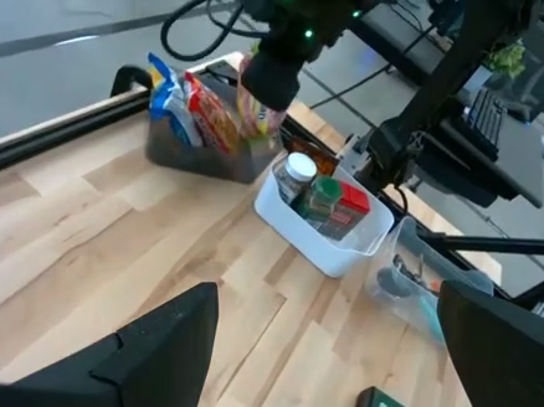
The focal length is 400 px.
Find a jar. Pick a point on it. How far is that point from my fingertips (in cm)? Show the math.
Where the fingertips would meet: pixel (331, 297), depth ≈ 11.0 cm
Jar: pixel (294, 171), depth ≈ 55.3 cm
Ahead = object depth − fingertip depth = 55.3 − 11.0 = 44.3 cm
Right of the fingertips ≈ -0.9 cm
Down from the fingertips ≈ -9.5 cm
Total distance = √(ahead² + right² + down²) = √(44.3² + (-0.9)² + (-9.5)²) = 45.3 cm
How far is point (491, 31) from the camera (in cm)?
51.7
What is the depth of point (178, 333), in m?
0.08
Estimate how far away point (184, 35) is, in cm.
246.2
